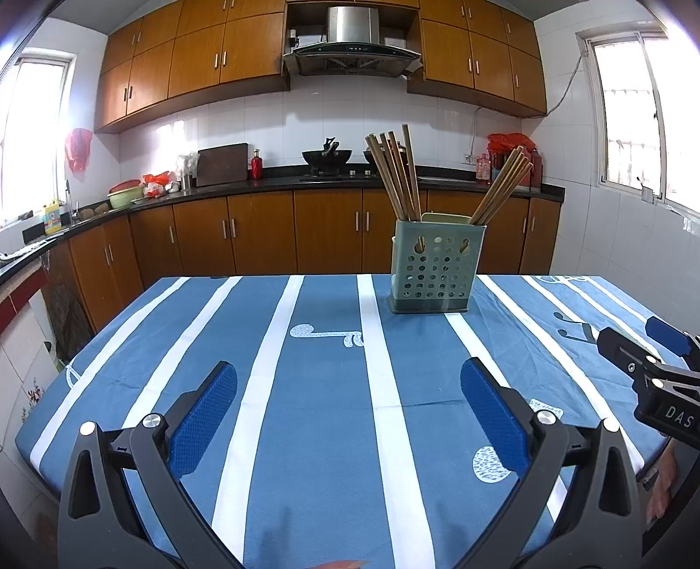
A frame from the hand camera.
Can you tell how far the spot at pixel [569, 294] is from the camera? 18.0 in
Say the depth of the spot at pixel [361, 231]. 58.4 in
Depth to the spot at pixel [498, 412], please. 2.9 in
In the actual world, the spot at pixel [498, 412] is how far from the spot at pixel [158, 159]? 97.0 in
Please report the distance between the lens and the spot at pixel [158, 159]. 63.7 in
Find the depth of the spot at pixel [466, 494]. 5.7 in
